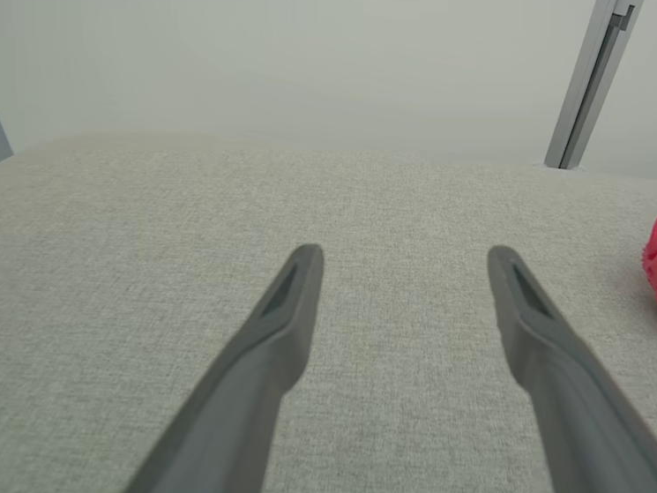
[INFO] the point at (363, 87)/the point at (356, 193) closer to camera: point at (356, 193)
[INFO] the point at (97, 347) range from camera (inches): 8.9
[INFO] the point at (434, 48) behind the point at (384, 487) (depth) (inches): 17.2
[INFO] the point at (649, 273) distance from lens (inches): 8.4
[INFO] depth to the point at (216, 409) (inches): 2.7
[INFO] the point at (356, 193) distance from the point at (363, 87) (inches): 15.1
